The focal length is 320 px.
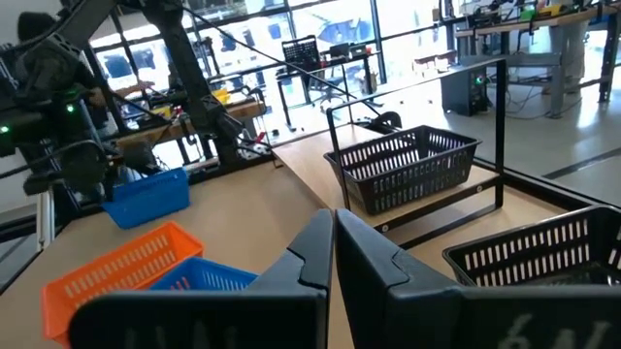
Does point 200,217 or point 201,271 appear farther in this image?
point 200,217

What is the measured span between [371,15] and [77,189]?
340.1 cm

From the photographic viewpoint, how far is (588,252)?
278mm

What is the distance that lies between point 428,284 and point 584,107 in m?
3.45

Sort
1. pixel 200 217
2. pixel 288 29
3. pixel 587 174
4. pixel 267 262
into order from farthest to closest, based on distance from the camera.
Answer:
pixel 288 29 > pixel 587 174 > pixel 200 217 > pixel 267 262

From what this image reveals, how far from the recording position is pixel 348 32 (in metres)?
3.33

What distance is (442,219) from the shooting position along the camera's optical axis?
1.245ft

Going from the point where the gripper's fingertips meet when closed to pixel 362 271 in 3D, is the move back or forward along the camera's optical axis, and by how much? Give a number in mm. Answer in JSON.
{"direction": "back", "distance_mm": 35}

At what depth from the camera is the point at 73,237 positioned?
607 mm

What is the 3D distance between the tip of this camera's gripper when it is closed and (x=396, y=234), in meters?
0.29

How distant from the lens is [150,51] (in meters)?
2.95

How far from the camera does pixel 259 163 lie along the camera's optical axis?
29.61 inches

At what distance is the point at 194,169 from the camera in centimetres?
75.1

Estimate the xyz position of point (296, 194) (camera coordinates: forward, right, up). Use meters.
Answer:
(0.546, -0.025, -0.032)

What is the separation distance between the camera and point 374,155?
43.9cm

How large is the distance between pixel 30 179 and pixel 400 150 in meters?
0.56

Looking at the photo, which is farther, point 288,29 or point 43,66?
point 288,29

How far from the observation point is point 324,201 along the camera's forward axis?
40.0 centimetres

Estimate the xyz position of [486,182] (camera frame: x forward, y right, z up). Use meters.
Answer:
(0.362, 0.202, -0.008)

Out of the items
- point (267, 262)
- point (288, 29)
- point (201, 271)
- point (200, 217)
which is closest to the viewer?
point (201, 271)

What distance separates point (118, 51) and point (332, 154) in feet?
10.84

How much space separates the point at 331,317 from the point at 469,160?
224mm

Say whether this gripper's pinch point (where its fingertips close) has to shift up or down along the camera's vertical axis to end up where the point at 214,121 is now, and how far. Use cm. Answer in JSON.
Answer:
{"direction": "up", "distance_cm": 13.4}

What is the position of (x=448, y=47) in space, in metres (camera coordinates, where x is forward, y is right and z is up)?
(3.366, 1.476, 1.381)

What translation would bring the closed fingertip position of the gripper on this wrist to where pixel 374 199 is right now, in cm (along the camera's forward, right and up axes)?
(23.5, 5.8, -0.7)

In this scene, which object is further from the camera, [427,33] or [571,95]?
[427,33]

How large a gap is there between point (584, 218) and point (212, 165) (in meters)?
0.69
